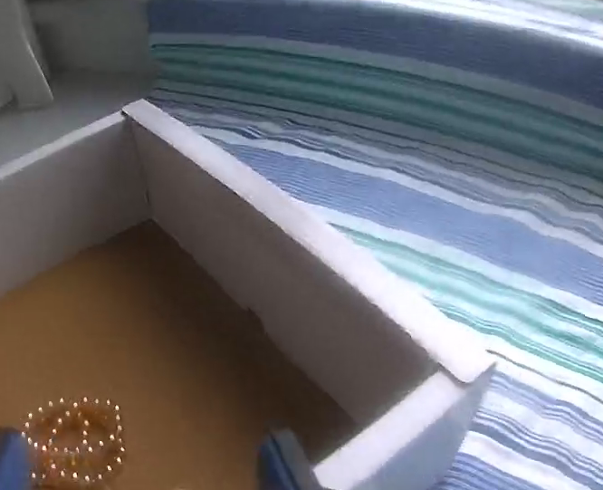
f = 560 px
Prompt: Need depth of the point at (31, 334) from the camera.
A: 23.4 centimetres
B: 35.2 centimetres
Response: B

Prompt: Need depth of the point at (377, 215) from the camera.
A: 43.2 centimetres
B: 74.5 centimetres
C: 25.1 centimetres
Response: A

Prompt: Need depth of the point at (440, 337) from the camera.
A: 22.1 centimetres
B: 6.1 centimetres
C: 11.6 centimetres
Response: A

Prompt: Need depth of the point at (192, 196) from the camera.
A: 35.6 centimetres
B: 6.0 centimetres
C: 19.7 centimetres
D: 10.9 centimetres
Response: A

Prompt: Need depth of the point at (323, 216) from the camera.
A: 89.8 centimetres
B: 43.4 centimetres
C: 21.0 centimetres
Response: B

